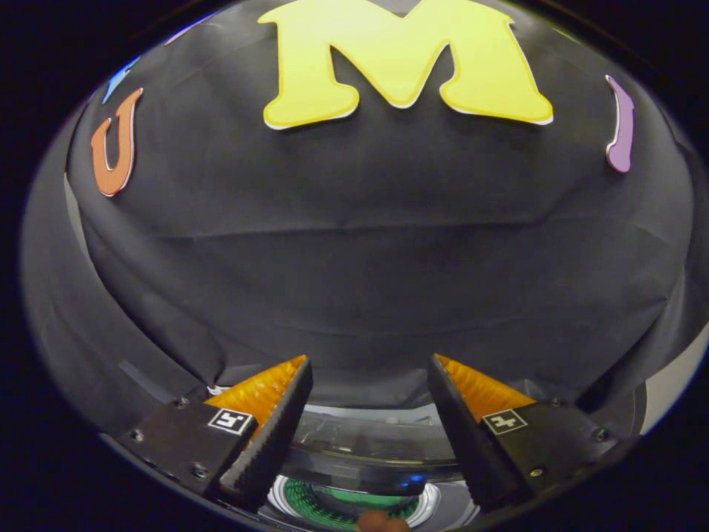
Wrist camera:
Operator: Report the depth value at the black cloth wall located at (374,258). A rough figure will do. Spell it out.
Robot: thirty-two centimetres
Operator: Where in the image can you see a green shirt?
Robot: not visible
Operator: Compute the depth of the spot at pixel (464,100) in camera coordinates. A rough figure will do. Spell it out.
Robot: eighteen centimetres
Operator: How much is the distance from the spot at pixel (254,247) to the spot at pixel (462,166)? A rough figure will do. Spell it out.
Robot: thirty centimetres
